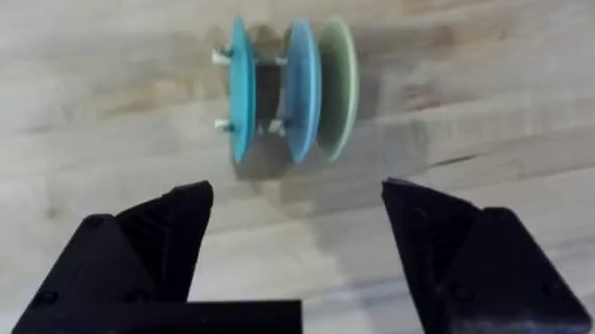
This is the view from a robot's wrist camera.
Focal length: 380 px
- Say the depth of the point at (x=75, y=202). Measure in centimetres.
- 37.2 centimetres
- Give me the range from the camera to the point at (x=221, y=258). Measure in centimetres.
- 38.9 centimetres
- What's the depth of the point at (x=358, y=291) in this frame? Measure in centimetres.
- 40.4 centimetres
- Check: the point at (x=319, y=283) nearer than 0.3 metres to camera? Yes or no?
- no
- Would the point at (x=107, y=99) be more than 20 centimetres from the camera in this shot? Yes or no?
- yes
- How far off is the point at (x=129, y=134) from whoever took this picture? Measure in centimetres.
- 36.3 centimetres
